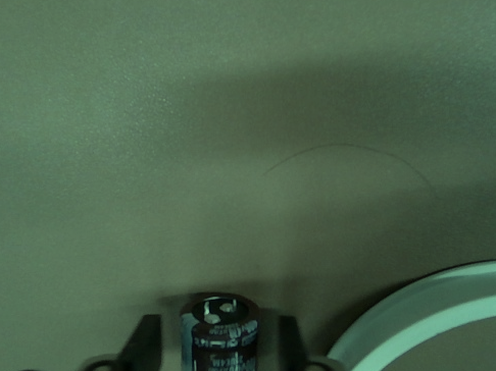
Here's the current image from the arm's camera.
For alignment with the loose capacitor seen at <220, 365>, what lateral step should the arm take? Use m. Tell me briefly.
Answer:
0.003 meters to the right, more or less.
